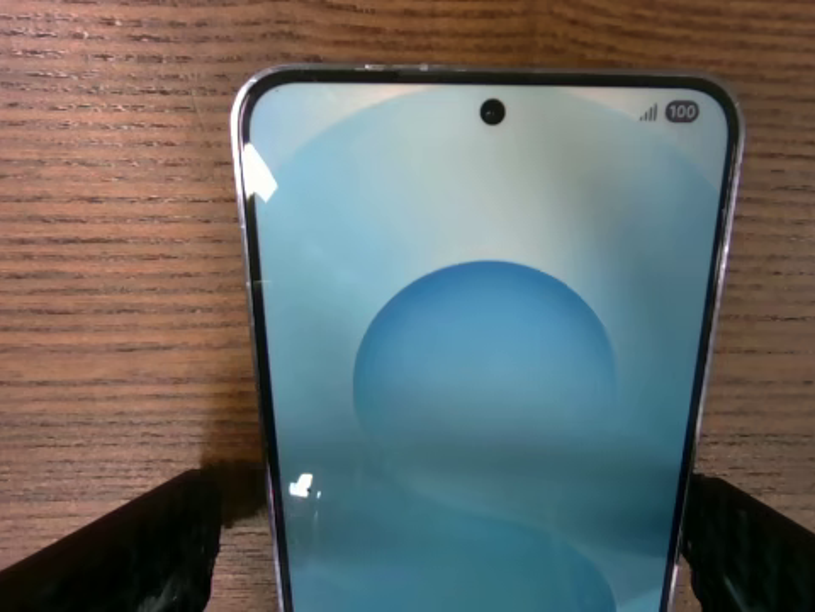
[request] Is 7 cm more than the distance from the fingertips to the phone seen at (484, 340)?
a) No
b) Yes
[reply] b
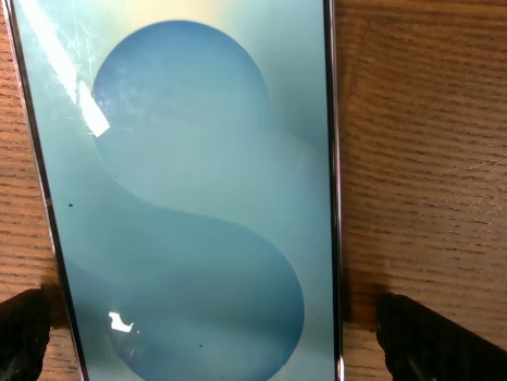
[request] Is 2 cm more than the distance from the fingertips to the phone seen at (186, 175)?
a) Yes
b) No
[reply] b
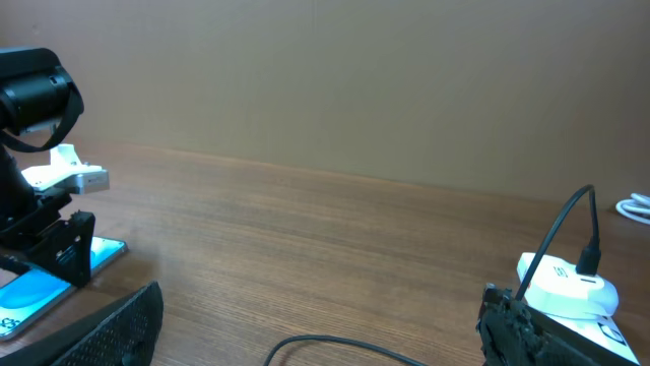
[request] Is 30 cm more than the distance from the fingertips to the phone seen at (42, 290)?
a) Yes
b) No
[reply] b
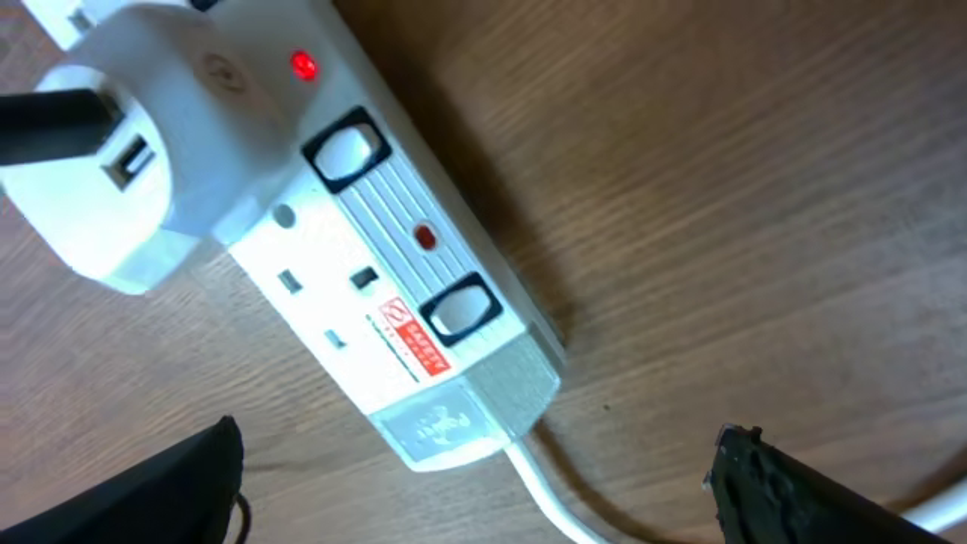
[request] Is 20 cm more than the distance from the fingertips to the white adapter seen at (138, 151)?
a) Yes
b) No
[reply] a
